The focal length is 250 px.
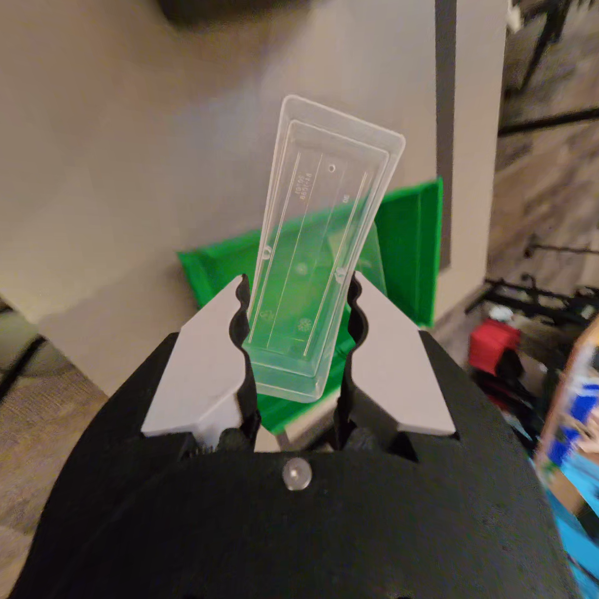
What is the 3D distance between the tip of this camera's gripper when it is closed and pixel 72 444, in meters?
1.209

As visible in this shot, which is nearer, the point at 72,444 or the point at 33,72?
the point at 33,72

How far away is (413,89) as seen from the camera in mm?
354

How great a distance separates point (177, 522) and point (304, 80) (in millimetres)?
365

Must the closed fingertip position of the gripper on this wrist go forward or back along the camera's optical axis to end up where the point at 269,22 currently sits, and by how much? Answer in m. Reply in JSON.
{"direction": "forward", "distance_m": 0.091}

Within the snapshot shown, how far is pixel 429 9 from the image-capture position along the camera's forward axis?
32.9 centimetres

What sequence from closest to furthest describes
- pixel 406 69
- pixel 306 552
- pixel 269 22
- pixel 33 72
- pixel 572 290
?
pixel 306 552 → pixel 33 72 → pixel 269 22 → pixel 406 69 → pixel 572 290

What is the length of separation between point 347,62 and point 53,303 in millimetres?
400

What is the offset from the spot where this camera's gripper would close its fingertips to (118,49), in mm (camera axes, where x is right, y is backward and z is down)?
(-143, -45, -182)

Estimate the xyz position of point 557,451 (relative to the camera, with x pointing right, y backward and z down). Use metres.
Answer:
(2.249, -2.192, 1.327)

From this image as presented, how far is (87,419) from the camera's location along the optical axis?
887 mm

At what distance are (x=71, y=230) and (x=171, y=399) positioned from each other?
0.234 meters

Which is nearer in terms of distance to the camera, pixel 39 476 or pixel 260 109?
pixel 260 109

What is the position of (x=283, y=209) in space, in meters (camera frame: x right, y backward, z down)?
(-0.009, -0.134, -0.048)

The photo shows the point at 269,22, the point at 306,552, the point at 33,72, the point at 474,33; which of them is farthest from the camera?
the point at 474,33

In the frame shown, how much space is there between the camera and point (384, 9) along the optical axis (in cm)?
29.8

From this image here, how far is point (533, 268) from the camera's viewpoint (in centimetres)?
266.4

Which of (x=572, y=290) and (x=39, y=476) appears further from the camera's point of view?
(x=572, y=290)

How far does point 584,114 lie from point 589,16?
125.3cm

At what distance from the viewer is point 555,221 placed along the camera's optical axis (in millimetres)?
2573

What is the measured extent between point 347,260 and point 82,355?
27.2 cm

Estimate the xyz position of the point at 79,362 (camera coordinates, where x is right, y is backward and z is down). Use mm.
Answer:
(-216, -246, 62)

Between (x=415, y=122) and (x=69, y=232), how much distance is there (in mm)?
452

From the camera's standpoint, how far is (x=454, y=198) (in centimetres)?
48.0

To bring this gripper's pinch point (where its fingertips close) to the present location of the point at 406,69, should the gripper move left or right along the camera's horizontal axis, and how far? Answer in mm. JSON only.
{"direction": "right", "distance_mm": 144}

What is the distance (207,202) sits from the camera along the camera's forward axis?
0.263 metres

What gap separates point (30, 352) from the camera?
66.9 centimetres
